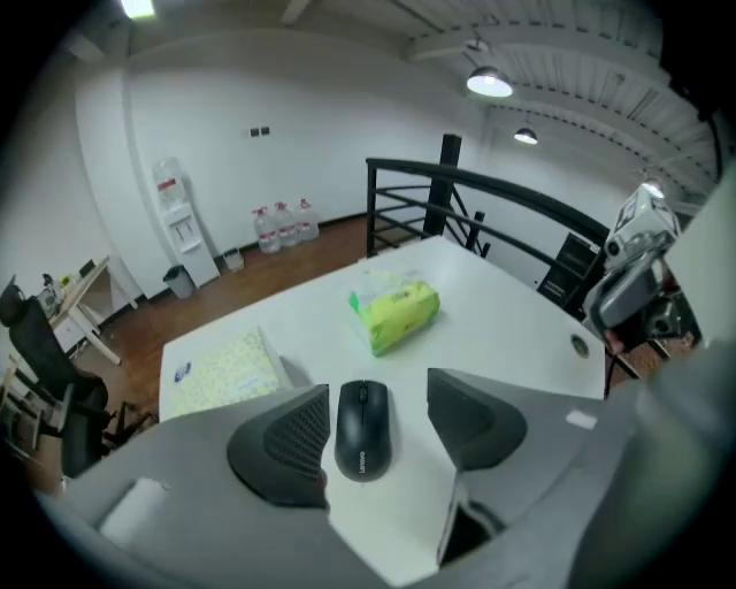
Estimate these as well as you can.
<question>Please tell me whether point (382,347) or the computer mouse at (362,429) is farther from the camera. Reply in plain English.</question>
<answer>The more distant is point (382,347).</answer>
<question>Please tell me whether point (251,345) or point (299,222) is farther from the camera. Reply in plain English.</question>
<answer>The more distant is point (299,222).</answer>
<question>Please tell me whether point (391,143) or point (506,183) is farther from the camera. Reply in plain English.</question>
<answer>The more distant is point (391,143).</answer>
<question>Please tell me whether point (286,209) or point (370,232) is farther from the camera. Reply in plain English.</question>
<answer>The more distant is point (286,209).</answer>
